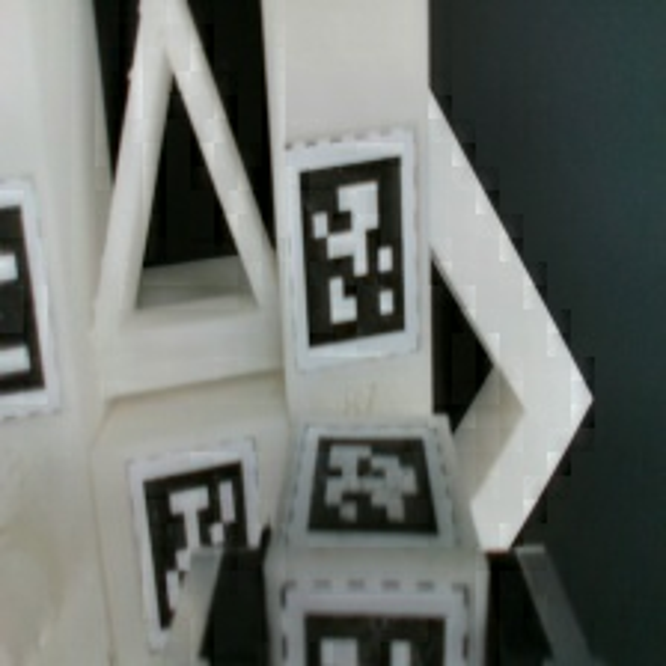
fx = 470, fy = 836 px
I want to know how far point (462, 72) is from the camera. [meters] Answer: About 0.183 meters.
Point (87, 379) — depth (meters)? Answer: Somewhere near 0.119 meters.
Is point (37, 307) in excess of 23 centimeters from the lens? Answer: No.
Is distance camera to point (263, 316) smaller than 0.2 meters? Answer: Yes.
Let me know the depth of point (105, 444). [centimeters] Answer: That's 11.7 centimeters.
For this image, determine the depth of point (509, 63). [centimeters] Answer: Estimated at 18.3 centimeters.
